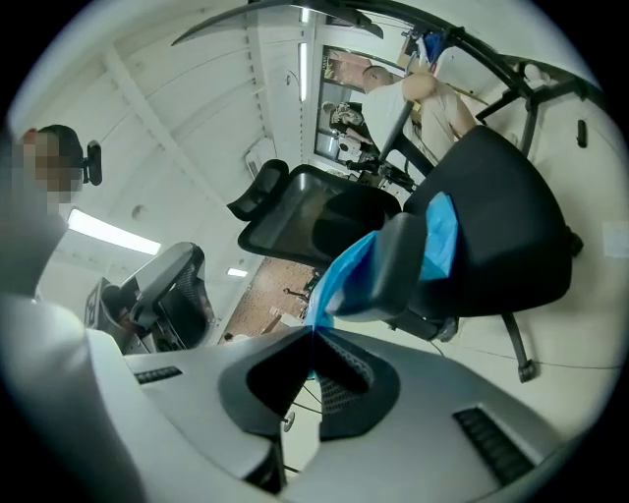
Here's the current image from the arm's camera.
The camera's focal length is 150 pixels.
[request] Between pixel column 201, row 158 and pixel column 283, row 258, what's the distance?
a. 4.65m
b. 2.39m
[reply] b
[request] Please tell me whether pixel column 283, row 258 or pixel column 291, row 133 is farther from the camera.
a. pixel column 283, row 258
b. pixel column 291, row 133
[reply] b
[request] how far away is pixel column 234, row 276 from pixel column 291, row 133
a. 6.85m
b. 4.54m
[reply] b
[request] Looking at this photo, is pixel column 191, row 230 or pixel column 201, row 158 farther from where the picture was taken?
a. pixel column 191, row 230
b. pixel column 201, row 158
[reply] a
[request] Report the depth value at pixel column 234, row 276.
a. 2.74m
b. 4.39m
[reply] b
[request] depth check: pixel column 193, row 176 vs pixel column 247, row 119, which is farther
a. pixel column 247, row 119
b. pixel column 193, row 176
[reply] a
